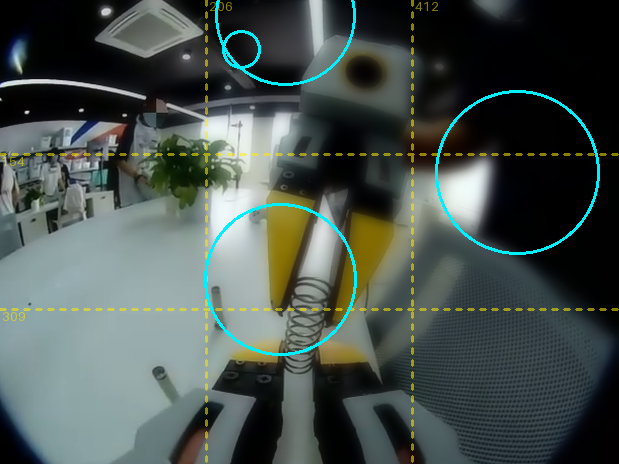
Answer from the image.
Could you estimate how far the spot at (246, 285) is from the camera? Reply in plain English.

The camera depth at the spot at (246, 285) is 34.5 centimeters.

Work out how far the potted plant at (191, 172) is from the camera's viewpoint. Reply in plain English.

The camera is separated from the potted plant at (191, 172) by 63.3 centimeters.

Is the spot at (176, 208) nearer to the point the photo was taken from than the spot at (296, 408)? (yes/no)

No

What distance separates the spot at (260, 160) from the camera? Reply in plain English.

The range from the camera to the spot at (260, 160) is 487.3 centimeters.

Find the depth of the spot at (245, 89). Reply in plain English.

The range from the camera to the spot at (245, 89) is 415.5 centimeters.

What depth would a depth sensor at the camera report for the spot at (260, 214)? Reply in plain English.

Measured from the camera, the spot at (260, 214) is 76.6 centimeters away.

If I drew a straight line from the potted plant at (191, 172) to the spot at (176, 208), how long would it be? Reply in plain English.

From the potted plant at (191, 172) to the spot at (176, 208) it is 18.5 centimeters.

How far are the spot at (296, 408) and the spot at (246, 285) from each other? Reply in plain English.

The straight-line distance between the spot at (296, 408) and the spot at (246, 285) is 23.3 centimeters.

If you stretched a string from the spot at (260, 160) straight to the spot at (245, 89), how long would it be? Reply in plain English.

The direct distance between the spot at (260, 160) and the spot at (245, 89) works out to 187.7 centimeters.

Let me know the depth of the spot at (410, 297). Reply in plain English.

The camera is separated from the spot at (410, 297) by 25.0 centimeters.

